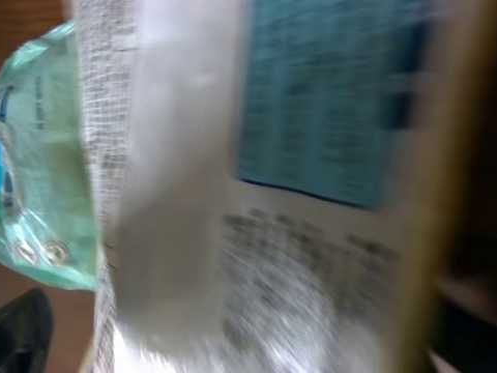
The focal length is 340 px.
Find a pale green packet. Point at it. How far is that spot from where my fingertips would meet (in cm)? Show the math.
Where the fingertips would meet: at (202, 308), depth ≈ 9.5 cm
Pale green packet: at (46, 245), depth ≈ 14.6 cm
Forward = object depth − fingertip depth = 14.6 − 9.5 = 5.1 cm
Right of the fingertips ≈ -6.8 cm
Down from the fingertips ≈ -0.9 cm
Straight-line distance = √(forward² + right² + down²) = √(5.1² + (-6.8)² + (-0.9)²) = 8.5 cm
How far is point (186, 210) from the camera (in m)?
0.086
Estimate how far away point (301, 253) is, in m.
0.075
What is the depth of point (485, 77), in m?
0.074
